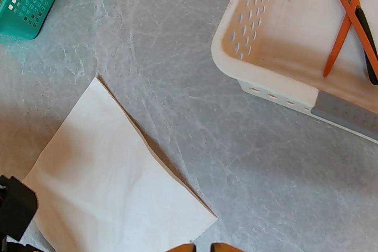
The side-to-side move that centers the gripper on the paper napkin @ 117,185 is 0.08m to the left.
